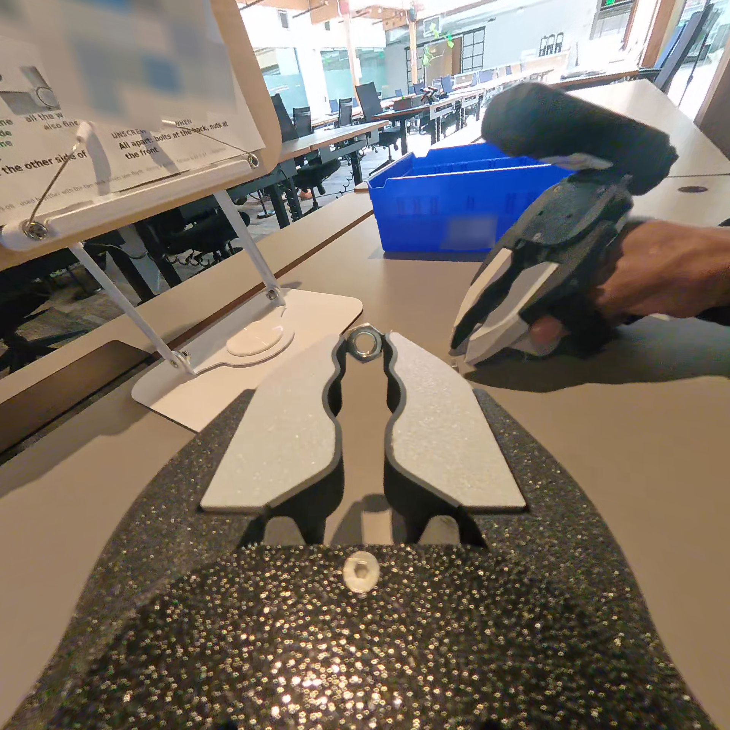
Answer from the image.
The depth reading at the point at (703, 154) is 60 cm.
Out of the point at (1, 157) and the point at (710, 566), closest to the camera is the point at (710, 566).
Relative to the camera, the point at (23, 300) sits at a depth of 149 cm.
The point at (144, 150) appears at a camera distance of 25 cm.
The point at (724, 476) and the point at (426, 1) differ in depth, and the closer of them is the point at (724, 476).
